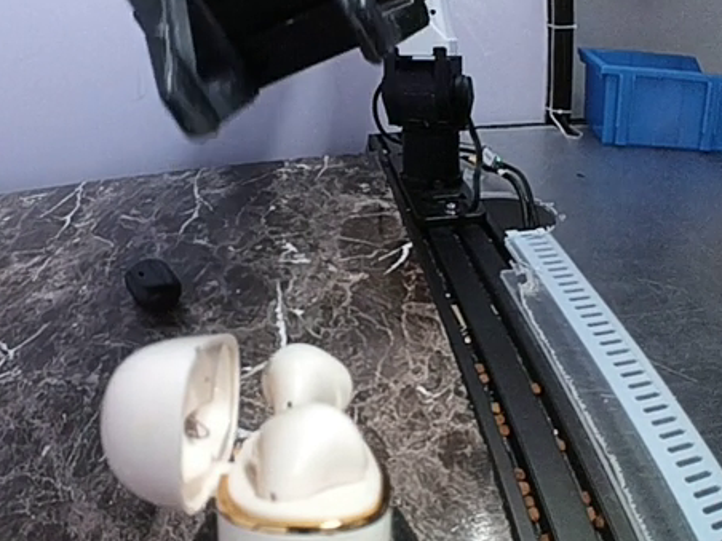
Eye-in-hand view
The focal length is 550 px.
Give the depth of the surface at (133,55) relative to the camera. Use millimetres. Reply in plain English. Approximately 686 mm.
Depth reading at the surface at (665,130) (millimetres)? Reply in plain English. Depth: 672 mm.
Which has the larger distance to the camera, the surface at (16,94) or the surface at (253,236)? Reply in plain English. Probably the surface at (16,94).
